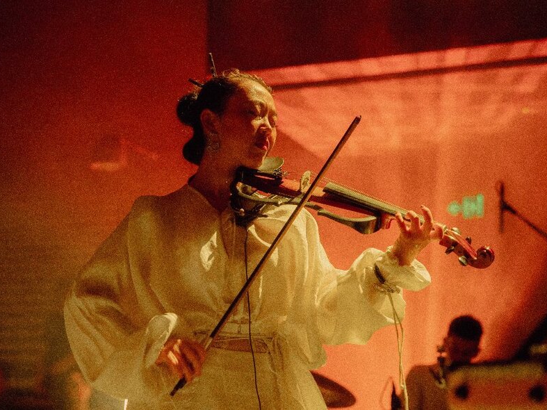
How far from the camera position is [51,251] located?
2.26 meters

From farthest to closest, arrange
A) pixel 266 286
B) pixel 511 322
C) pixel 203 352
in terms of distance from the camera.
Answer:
pixel 511 322 → pixel 266 286 → pixel 203 352

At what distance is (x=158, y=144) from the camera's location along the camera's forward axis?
2464 mm

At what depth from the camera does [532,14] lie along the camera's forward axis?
2.19 metres

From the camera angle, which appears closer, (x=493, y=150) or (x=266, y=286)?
(x=266, y=286)

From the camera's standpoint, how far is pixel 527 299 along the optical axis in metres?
2.14

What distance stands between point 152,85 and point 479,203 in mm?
1596

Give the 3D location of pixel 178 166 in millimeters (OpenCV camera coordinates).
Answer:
(-470, -190, 2510)

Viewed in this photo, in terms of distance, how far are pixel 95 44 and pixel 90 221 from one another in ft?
2.68

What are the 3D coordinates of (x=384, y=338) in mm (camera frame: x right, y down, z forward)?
(488, 588, 2244)

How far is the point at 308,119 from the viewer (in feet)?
8.00

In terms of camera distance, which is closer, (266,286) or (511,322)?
(266,286)

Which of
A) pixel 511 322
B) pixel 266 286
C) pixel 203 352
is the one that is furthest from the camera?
pixel 511 322

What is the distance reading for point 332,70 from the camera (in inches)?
95.5

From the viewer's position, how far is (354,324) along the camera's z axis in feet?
4.45

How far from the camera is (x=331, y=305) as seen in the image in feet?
4.70

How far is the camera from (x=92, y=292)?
4.47 ft

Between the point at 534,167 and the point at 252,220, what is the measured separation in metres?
1.36

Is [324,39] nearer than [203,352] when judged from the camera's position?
No

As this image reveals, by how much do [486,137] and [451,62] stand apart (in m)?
0.37

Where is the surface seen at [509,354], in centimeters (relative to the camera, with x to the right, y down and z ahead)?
(99, 63, 215)

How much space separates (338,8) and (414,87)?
53 centimetres

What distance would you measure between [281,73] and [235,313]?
148 cm
